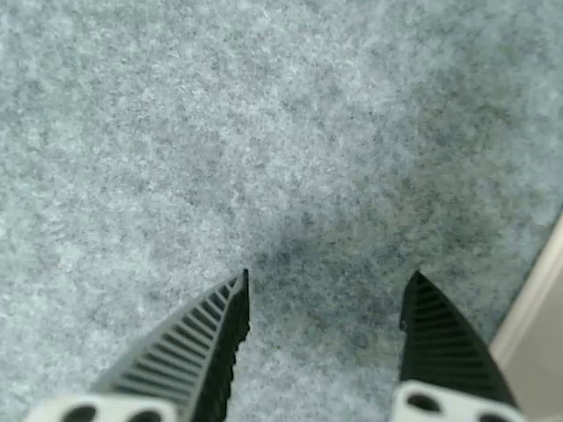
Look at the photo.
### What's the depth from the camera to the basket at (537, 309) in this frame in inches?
5.5 inches

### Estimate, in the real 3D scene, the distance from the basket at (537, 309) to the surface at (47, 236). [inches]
6.9 inches

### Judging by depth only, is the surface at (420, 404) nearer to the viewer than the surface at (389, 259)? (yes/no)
yes

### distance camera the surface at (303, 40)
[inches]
5.0 inches

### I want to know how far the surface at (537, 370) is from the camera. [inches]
5.8 inches

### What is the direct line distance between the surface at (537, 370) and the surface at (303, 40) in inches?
5.7 inches

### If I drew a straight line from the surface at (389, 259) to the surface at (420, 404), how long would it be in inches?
2.8 inches

